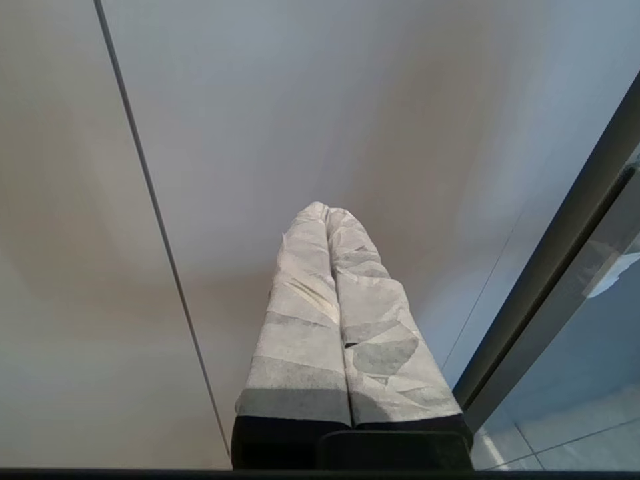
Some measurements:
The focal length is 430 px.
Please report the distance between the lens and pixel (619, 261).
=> 596 millimeters
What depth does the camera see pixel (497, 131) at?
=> 494 millimeters
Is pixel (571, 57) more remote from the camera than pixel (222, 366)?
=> no
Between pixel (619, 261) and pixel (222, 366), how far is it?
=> 564 millimeters
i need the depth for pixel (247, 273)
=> 510 millimeters
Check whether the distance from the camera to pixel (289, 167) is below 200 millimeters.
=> no
